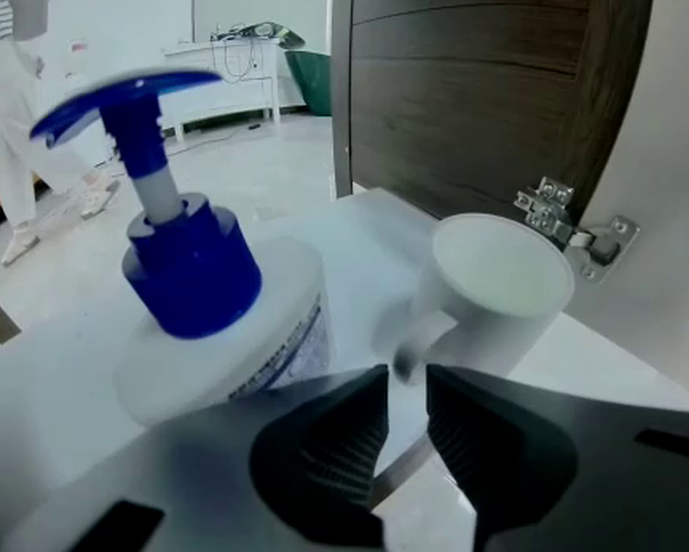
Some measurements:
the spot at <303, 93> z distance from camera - 218.2 cm
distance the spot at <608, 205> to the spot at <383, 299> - 19.9 cm
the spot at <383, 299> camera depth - 20.8 cm
